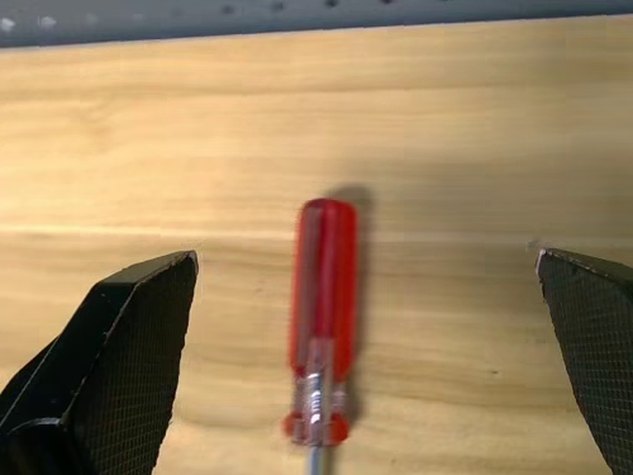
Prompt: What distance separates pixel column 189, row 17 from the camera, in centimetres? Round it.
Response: 25cm

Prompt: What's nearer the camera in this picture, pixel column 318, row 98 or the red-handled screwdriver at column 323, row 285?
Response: the red-handled screwdriver at column 323, row 285

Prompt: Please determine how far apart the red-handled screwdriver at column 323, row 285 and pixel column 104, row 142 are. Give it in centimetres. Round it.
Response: 14cm

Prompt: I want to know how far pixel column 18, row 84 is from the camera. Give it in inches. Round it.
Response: 11in

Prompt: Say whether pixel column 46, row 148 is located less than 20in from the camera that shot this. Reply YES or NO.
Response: YES

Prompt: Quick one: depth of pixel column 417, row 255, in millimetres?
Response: 197mm

